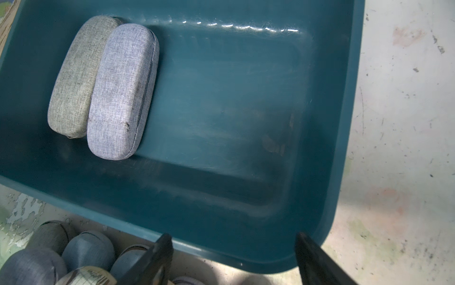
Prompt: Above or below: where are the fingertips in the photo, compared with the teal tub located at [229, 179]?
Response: Below

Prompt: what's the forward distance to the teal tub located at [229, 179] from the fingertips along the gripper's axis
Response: ~8.9 centimeters

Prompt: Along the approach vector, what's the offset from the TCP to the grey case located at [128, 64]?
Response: ~14.2 centimeters

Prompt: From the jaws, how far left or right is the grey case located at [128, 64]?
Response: Left 11.8 centimeters

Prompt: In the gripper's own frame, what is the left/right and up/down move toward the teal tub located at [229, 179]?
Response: Right 0.1 centimeters / down 2.9 centimeters

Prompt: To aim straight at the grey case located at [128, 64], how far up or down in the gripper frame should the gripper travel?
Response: Up 8.4 centimeters

